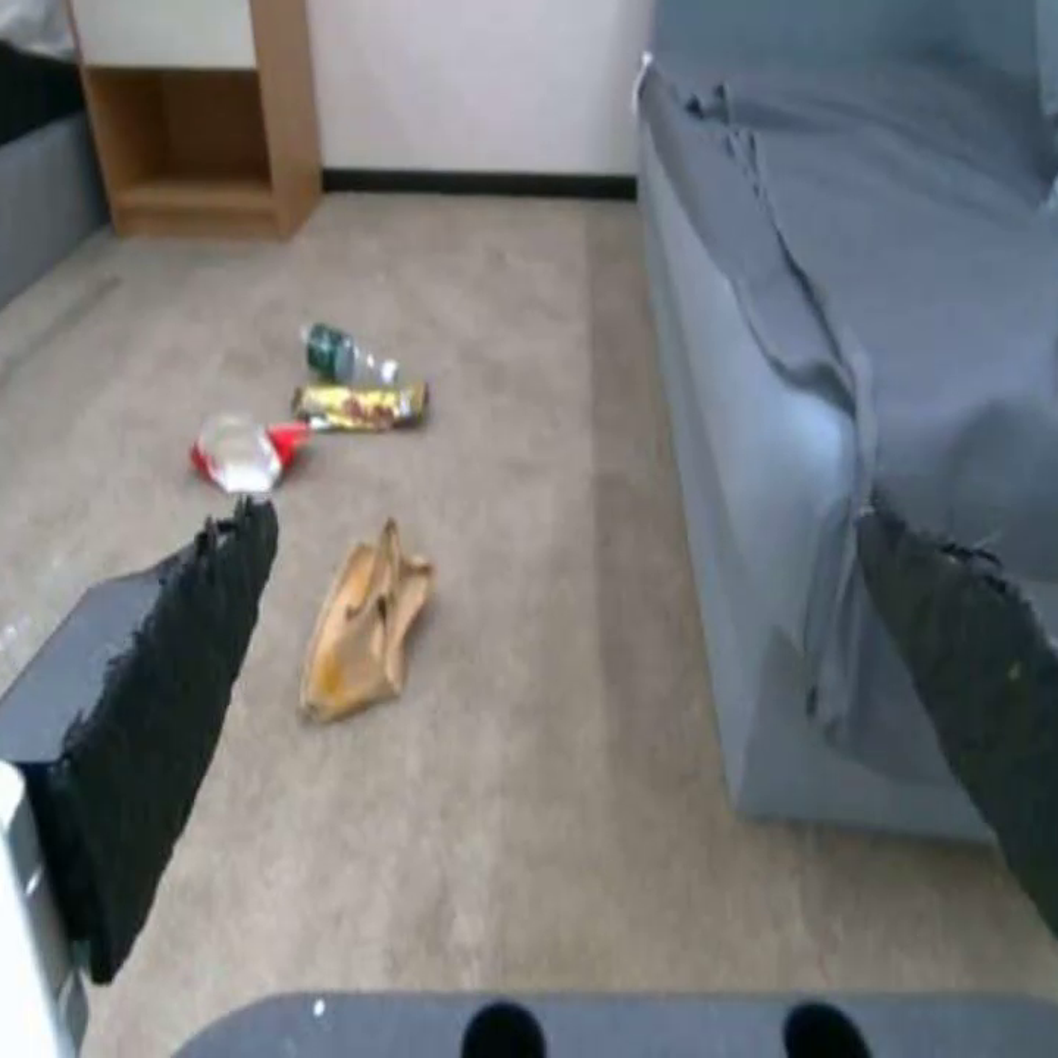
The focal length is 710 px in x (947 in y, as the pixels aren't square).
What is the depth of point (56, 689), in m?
0.075
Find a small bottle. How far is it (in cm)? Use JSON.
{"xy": [332, 354], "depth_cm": 113.4}
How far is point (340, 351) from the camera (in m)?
1.137
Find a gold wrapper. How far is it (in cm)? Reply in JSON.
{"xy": [322, 406], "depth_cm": 108.2}
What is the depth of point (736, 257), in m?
0.642
